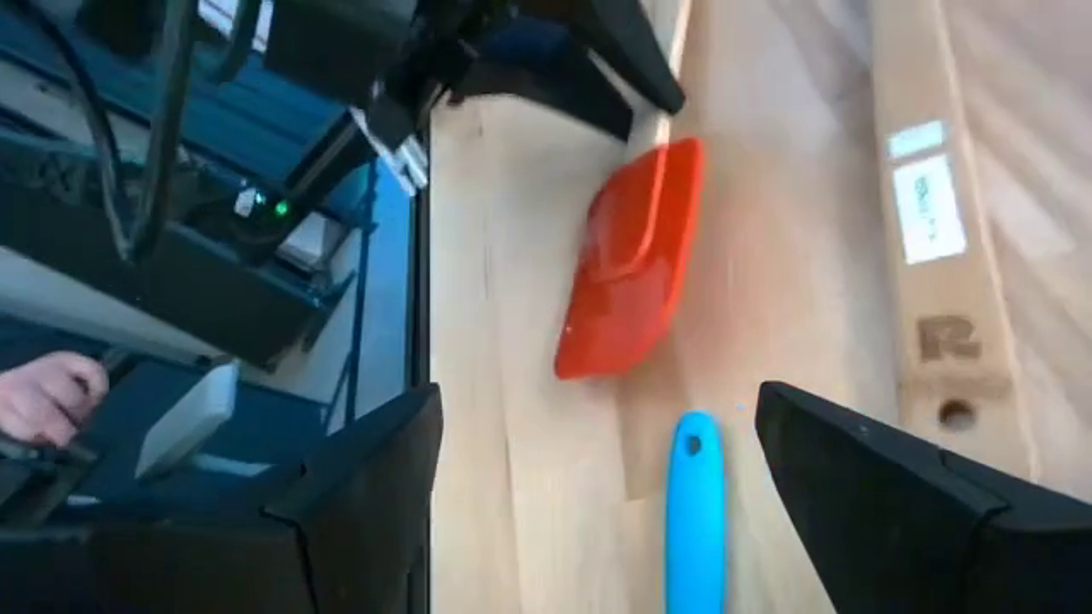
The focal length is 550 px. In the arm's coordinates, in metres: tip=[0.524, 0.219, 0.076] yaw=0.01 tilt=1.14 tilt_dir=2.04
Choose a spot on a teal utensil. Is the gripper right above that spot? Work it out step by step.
Teal utensil: at (691, 512)
Going straight down, the gripper lands at: (779, 478)
Offset right in the image: about -0.022 m
Offset up in the image: about -0.007 m
Image right, in the arm's axes = (cos(yaw), sin(yaw)) = (cos(0.01), sin(0.01)) = (1.000, 0.010)
Image up, in the arm's axes = (-sin(yaw), cos(yaw)) = (-0.010, 1.000)
Move = offset right * image right + offset up * image up = -0.022 * (1.000, 0.010) + (-0.007) * (-0.010, 1.000) = (-0.022, -0.007) m
New position = tip + move = (0.524, 0.219) + (-0.022, -0.007) = (0.502, 0.212) m
Length of the move = sqrt((-0.022)^2 + (-0.007)^2) = 0.023 m
Lined up (within 0.02 m)? 0.023 >= 0.02, so no
